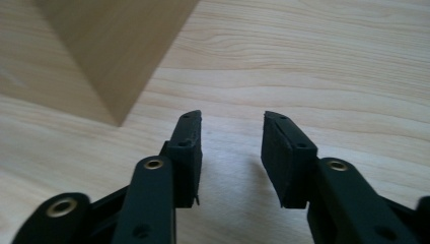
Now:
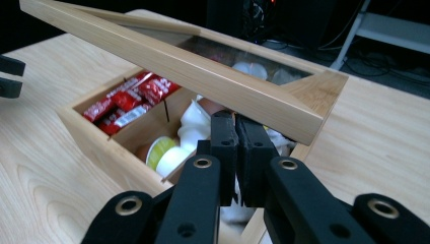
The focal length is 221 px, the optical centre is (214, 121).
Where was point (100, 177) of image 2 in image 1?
out of view
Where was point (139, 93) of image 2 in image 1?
out of view
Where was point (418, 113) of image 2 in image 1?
out of view
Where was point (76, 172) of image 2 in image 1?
out of view
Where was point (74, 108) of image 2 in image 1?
out of view
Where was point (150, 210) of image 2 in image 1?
on the gripper
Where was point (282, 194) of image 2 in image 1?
on the gripper
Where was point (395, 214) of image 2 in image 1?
on the gripper
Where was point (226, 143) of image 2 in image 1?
on the gripper
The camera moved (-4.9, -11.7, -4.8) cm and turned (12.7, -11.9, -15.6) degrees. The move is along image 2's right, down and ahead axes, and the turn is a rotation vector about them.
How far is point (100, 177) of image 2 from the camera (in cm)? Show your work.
Same point in image 1: out of view, so can't triangulate
Estimated depth ≈ 25.4 cm
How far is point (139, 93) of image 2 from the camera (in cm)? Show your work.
Same point in image 1: out of view, so can't triangulate
Estimated depth ≈ 24.0 cm
